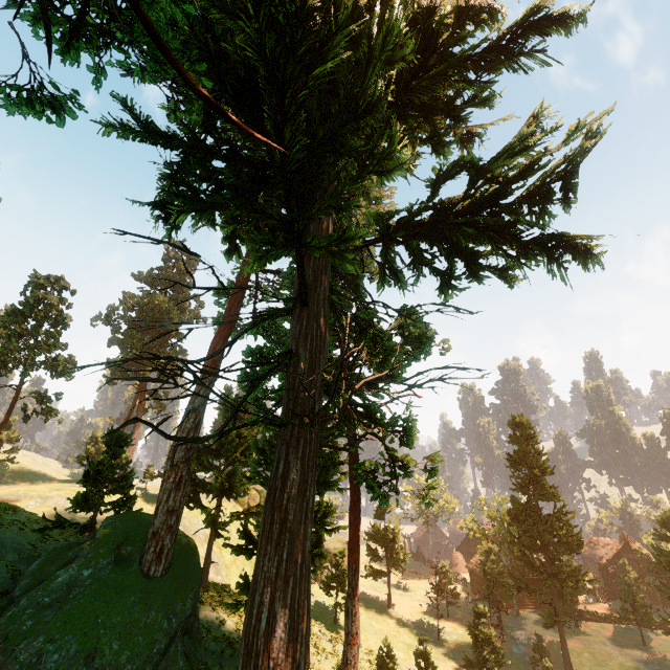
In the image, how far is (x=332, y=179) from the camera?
9.58 meters

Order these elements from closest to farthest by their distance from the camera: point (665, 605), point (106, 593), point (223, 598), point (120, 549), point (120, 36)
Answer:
1. point (120, 36)
2. point (106, 593)
3. point (120, 549)
4. point (223, 598)
5. point (665, 605)

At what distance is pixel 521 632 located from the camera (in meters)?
38.8

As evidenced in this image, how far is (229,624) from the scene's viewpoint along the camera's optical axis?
24.0 metres

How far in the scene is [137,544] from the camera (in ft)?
63.5

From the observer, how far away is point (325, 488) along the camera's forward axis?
21.1m

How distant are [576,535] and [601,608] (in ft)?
81.2

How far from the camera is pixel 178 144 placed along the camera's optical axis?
8.26m

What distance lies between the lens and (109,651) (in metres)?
13.9

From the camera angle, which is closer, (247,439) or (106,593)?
(106,593)

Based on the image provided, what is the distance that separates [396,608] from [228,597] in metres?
26.4

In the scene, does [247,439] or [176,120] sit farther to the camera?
[247,439]

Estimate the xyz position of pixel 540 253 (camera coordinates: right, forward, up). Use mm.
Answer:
(8208, 13367, 3237)

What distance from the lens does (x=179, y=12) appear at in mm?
5789

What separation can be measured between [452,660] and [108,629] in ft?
111

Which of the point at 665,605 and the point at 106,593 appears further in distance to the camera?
the point at 665,605

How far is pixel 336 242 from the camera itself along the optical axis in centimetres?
1040

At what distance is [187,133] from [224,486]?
2758cm

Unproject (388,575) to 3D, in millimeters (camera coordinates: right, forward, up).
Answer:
(6513, 40469, -29024)

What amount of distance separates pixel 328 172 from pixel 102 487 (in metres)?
23.7

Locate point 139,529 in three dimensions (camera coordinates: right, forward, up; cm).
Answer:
(-1188, 2039, -1182)

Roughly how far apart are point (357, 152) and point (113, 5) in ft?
23.2

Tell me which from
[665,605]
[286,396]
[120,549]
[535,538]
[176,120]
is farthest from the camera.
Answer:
[665,605]
